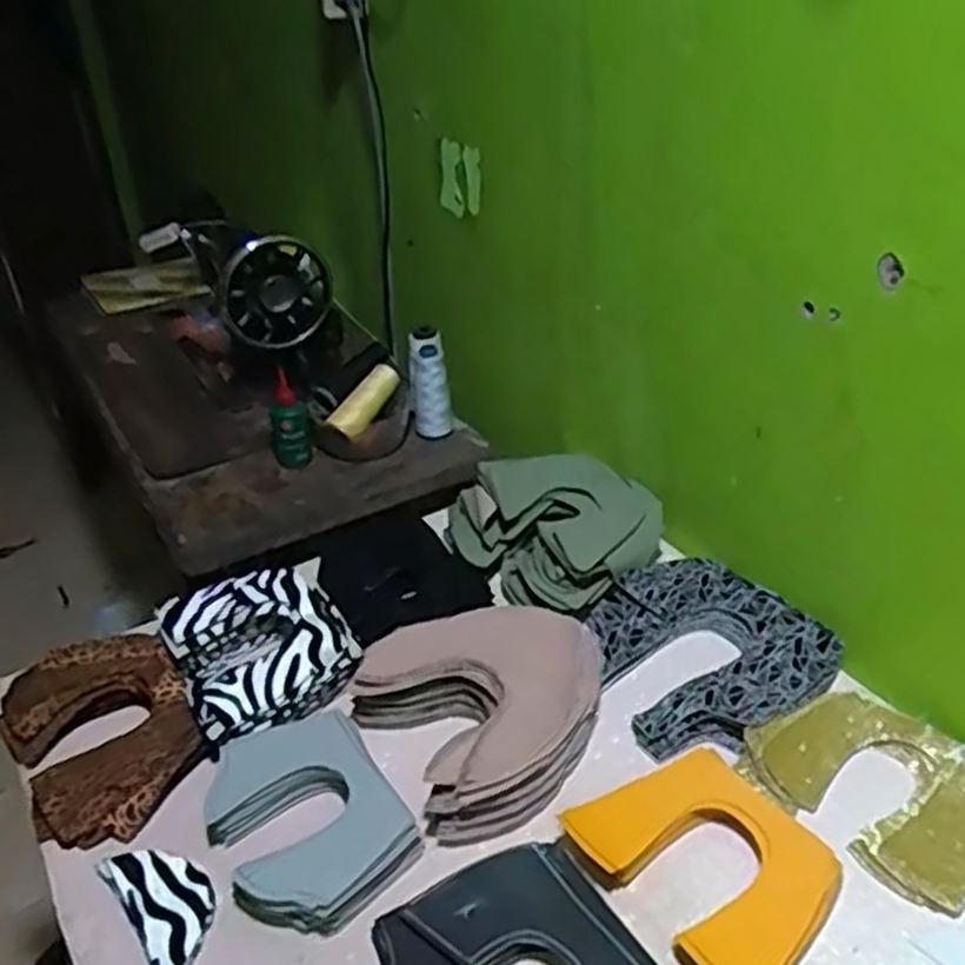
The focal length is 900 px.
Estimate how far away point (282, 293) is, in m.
1.077
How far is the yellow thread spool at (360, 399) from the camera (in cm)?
108.4
